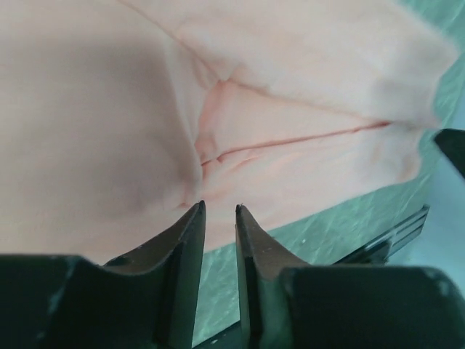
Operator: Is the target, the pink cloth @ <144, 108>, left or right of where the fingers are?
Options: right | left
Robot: left
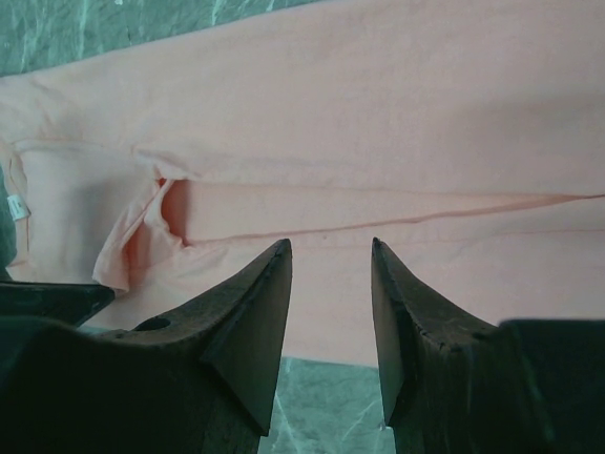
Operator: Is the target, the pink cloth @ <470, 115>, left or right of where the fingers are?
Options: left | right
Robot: right
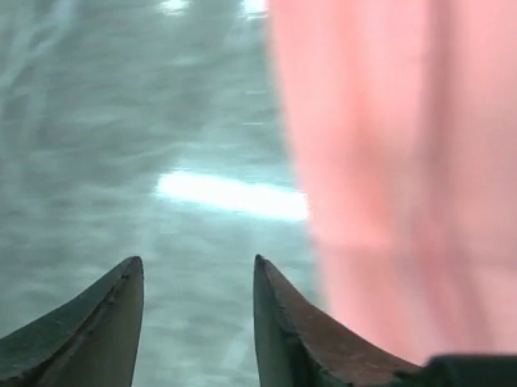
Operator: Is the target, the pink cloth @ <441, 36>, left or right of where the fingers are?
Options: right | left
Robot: right
